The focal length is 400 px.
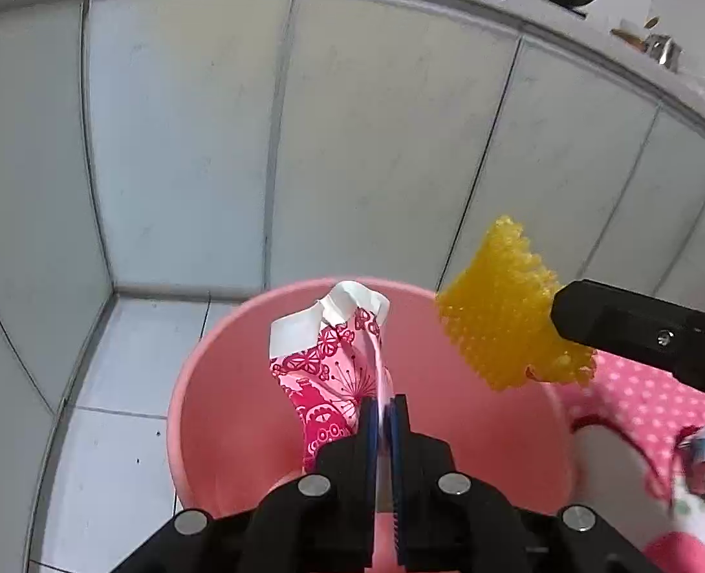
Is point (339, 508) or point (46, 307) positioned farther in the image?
point (46, 307)

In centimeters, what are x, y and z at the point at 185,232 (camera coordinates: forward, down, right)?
(76.7, -11.3, -34.4)

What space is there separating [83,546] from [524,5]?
1.167 meters

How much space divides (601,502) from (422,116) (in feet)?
2.144

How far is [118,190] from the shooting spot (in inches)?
26.94

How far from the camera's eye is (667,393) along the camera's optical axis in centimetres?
24.1

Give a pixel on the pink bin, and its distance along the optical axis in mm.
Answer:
[233, 361], 235 mm

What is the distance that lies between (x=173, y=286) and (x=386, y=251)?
19.24 inches

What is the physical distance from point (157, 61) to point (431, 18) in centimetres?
46.3

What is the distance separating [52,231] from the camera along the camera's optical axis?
1.764 feet

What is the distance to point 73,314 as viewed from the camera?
2.104ft

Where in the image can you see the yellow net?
(508, 316)

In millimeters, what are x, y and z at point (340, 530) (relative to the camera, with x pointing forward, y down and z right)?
(68, 48, -3)

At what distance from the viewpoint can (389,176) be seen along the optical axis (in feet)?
2.410

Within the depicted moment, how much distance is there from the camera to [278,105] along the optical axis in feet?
2.060

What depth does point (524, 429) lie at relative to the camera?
0.741 feet

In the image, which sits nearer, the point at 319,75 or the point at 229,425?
the point at 229,425

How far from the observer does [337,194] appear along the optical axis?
75.2 centimetres

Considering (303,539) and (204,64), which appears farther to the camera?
(204,64)
